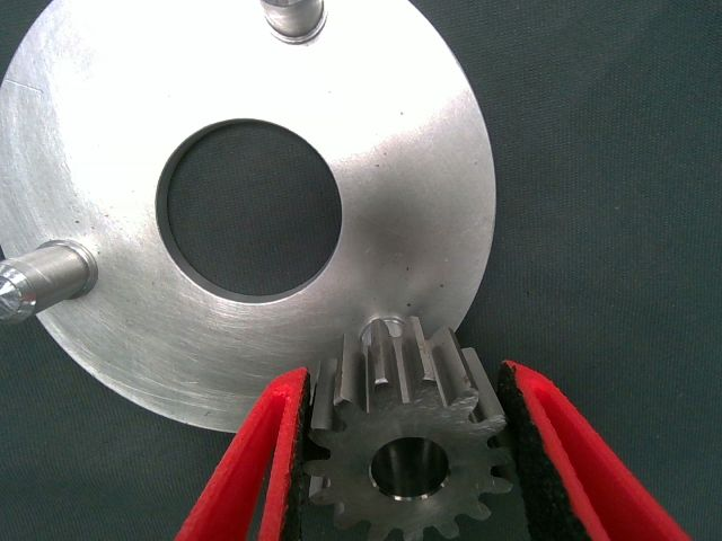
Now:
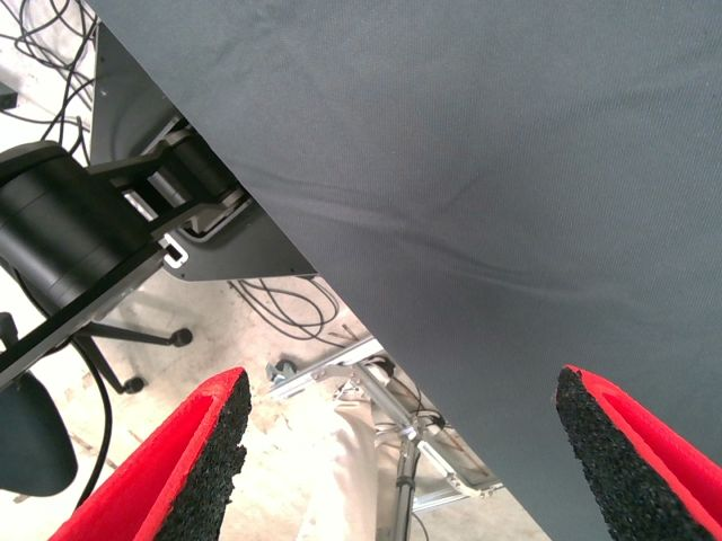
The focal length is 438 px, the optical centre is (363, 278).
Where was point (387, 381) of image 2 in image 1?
out of view
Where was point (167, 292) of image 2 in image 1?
out of view
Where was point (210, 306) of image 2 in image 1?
out of view
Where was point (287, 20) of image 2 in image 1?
out of view
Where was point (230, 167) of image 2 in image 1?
out of view
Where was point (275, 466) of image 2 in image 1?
out of view
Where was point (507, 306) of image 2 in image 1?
out of view
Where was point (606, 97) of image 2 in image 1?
out of view
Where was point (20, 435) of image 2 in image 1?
out of view
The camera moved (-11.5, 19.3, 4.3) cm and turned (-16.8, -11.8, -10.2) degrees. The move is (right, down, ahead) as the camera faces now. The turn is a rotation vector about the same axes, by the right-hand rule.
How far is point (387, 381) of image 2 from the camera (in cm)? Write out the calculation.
Match in image 1: out of view, so can't triangulate
Depth ≈ 148.0 cm
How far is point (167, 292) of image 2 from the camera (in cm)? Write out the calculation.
Match in image 1: out of view, so can't triangulate
Depth ≈ 154.5 cm
